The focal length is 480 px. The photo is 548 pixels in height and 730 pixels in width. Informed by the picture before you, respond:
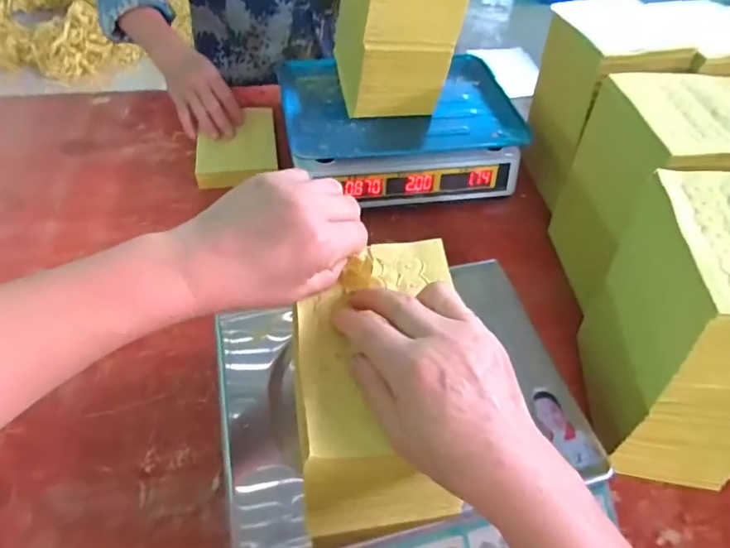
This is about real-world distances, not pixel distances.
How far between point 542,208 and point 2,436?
70.7cm

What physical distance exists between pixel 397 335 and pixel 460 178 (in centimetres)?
44.2

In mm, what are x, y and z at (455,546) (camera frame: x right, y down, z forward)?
(69, 209, 365)

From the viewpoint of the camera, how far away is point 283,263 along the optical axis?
288 millimetres

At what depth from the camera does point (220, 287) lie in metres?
0.282

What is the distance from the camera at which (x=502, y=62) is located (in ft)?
2.760

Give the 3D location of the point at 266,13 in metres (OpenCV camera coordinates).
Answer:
(-0.174, -0.463, 0.848)

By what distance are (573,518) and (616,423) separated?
264 millimetres

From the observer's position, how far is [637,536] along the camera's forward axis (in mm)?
440

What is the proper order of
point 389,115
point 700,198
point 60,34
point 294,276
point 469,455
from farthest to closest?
point 60,34, point 389,115, point 700,198, point 294,276, point 469,455

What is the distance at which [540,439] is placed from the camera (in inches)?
10.43

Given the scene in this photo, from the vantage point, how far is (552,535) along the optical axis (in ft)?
0.759

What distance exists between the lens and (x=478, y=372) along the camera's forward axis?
0.263m

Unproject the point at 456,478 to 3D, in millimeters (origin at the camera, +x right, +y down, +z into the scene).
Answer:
(47, 105, 246)

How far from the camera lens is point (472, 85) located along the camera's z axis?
73.7cm

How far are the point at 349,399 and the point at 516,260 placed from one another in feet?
1.334

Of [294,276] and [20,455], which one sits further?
[20,455]

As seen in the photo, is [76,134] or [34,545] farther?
[76,134]

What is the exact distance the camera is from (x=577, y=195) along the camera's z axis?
614 millimetres

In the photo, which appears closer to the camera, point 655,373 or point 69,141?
point 655,373

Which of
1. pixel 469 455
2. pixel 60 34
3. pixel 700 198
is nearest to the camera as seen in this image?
pixel 469 455

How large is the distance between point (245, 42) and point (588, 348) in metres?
0.798

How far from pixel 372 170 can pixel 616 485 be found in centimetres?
44.9
